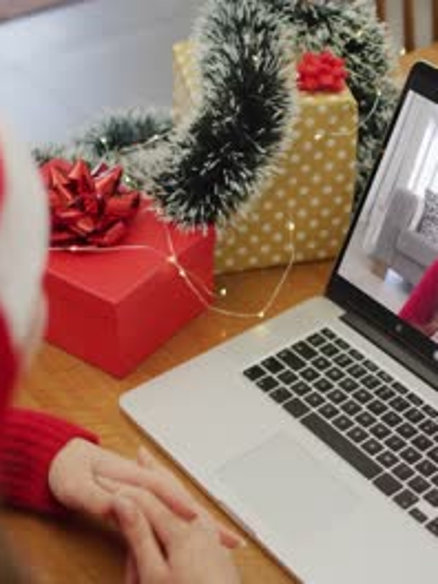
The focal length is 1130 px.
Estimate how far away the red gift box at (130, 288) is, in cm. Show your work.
Endpoints: (144, 202), (142, 361)
True size ≈ 14.2 cm
Size in the image = √((144 − 142)² + (361 − 202)²) = 159 px
Depth = focal length × true size / size in the image = 1130 × 14.2 / 159 = 100.9 cm
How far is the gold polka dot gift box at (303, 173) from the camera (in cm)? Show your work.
Endpoints: (177, 44), (335, 255)
True size ≈ 25.9 cm
Size in the image = √((335 − 177)² + (255 − 44)²) = 264 px
Depth = focal length × true size / size in the image = 1130 × 25.9 / 264 = 110.9 cm
